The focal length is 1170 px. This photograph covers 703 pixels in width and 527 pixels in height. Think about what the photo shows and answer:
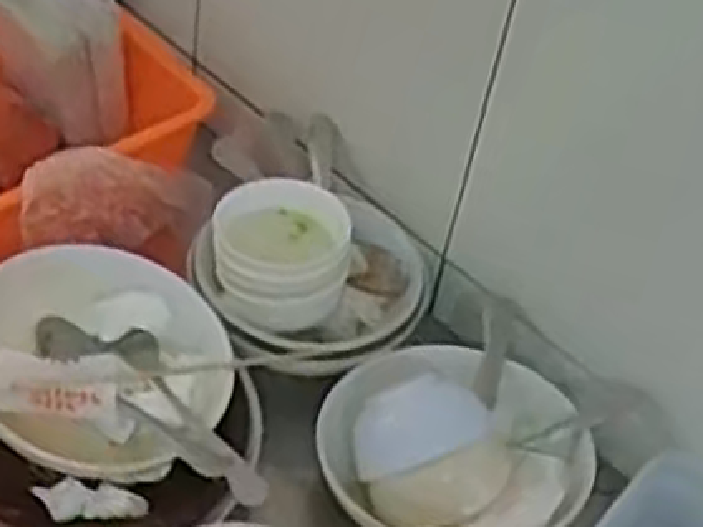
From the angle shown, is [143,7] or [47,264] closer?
[47,264]

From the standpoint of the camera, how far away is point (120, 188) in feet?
2.691

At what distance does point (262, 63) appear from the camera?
38.21 inches

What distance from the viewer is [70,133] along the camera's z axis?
35.87 inches

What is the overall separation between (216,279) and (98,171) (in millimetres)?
114

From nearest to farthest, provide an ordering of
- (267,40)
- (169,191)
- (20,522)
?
(20,522) < (169,191) < (267,40)

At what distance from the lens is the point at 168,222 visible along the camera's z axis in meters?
0.860

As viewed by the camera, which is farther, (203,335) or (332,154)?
(332,154)

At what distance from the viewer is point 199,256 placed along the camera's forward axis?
0.804 metres

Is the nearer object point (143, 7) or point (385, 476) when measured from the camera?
point (385, 476)

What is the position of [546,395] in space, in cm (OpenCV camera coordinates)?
(12.7, 8.6, 77.7)

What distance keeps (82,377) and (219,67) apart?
0.361 meters

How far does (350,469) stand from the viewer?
740 millimetres

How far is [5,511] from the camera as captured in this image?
0.677 m

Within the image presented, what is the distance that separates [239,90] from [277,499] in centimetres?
37.6

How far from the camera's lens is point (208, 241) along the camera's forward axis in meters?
0.807

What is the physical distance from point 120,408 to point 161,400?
2.6 cm

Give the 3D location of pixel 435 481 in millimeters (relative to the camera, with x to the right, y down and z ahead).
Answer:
(50, 131, 713)

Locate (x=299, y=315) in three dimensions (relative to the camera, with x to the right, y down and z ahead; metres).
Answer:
(-0.036, 0.036, 0.809)

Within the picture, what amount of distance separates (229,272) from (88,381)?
12.8 centimetres

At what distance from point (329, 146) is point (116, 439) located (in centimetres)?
29.1

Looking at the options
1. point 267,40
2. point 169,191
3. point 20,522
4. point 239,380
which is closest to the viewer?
point 20,522

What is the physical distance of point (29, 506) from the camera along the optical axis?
0.679 meters
